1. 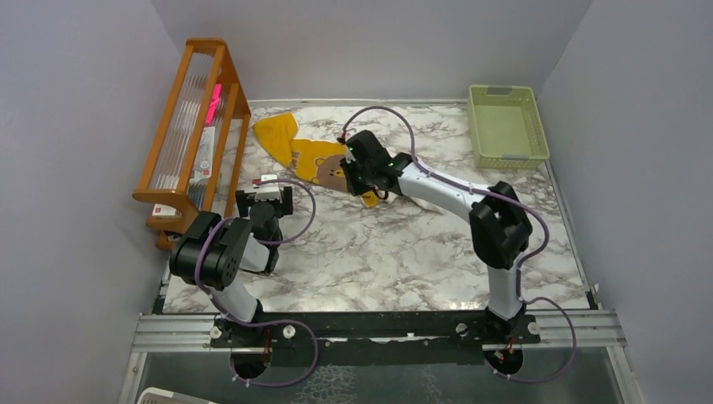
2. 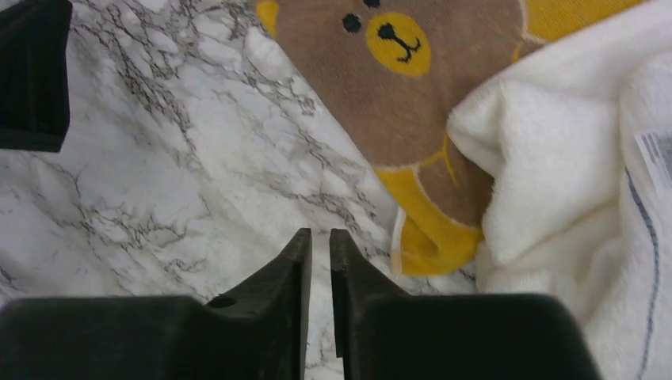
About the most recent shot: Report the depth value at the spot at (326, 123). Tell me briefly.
Estimated at 226 mm.
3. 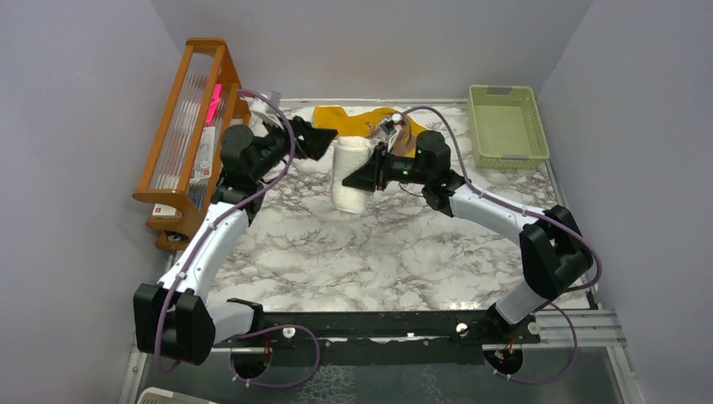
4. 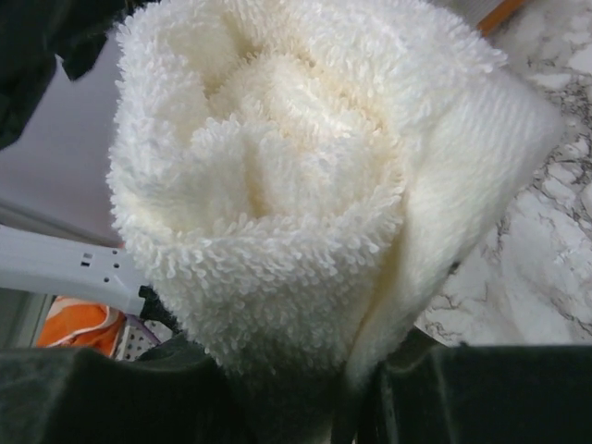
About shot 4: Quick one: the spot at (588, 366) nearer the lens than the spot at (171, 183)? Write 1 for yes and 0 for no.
1
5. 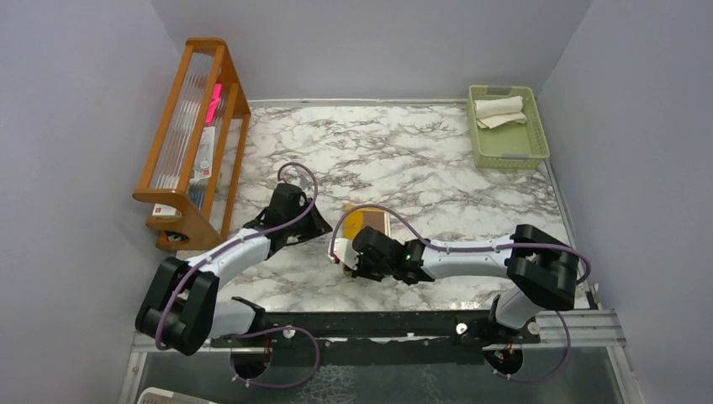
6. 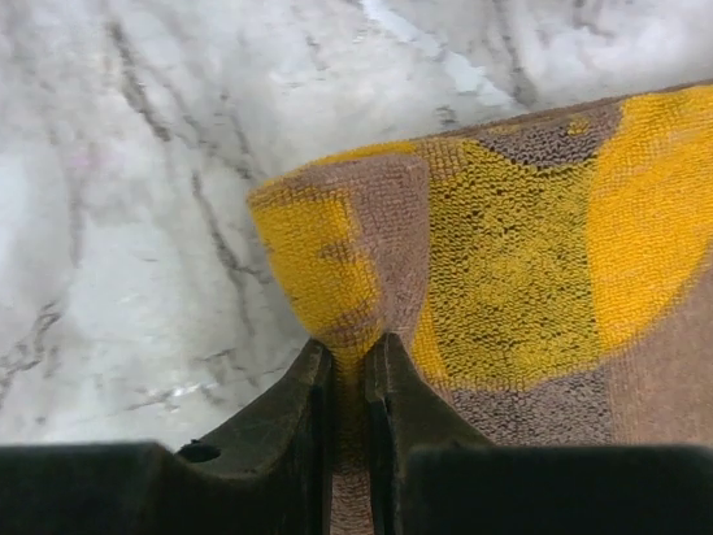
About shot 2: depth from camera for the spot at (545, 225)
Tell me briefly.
Depth: 196 mm.
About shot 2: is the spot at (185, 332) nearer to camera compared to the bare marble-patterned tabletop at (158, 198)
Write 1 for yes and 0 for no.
1
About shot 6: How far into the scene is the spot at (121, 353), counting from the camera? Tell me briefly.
Roughly 159 mm.
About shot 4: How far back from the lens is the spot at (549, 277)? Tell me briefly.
Somewhere near 297 mm.
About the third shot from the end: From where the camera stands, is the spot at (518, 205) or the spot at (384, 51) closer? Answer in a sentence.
That's the spot at (384, 51).
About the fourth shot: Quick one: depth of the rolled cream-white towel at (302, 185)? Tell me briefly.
Roughly 67 mm from the viewpoint.
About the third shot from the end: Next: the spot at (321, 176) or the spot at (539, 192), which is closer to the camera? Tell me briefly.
Going with the spot at (321, 176).
